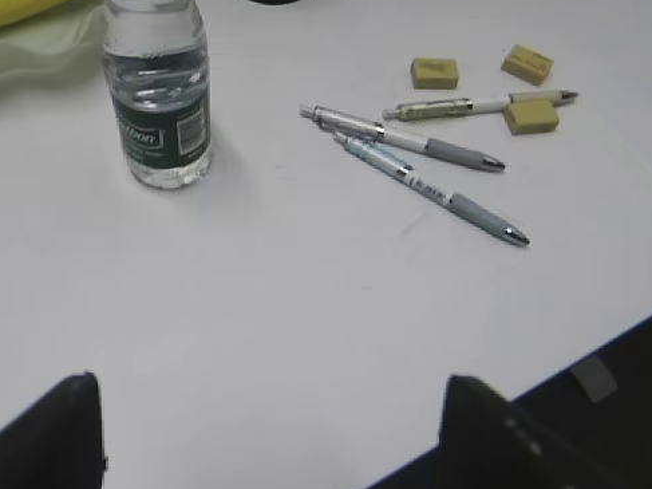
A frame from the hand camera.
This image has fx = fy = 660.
**Question:** Is the right half of the image free of the yellow eraser at <431, 74>?
**Answer:** no

**Question:** Counting items across the picture from one side, which side, right or left, should you count from for the yellow eraser at <431, 74> to be counted after the bottle at <154, 58>?
**Answer:** left

**Question:** In a horizontally mirrored copy of this shot, the small olive-yellow eraser at <536, 115> sits on which side of the bottle at <154, 58>, right or left?
**Answer:** left

